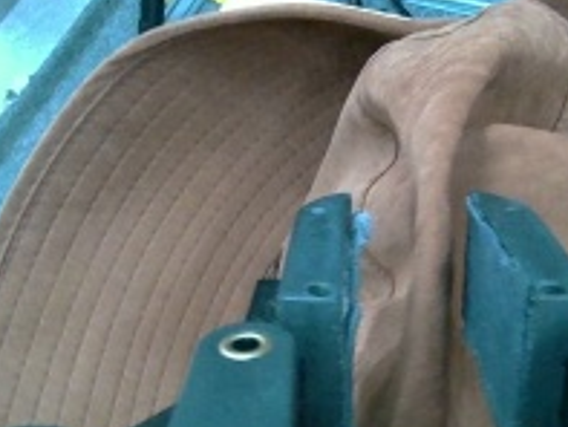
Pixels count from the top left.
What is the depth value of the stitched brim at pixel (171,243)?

9.4 inches

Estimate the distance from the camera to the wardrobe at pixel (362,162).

no wardrobe visible

